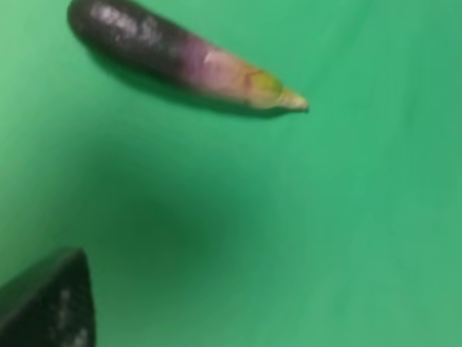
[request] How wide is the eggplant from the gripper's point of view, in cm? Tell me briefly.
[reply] Something like 3.7 cm.
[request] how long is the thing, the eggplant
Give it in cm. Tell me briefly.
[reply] Maybe 16.5 cm.
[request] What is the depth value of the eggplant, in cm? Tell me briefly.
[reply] 43.0 cm.
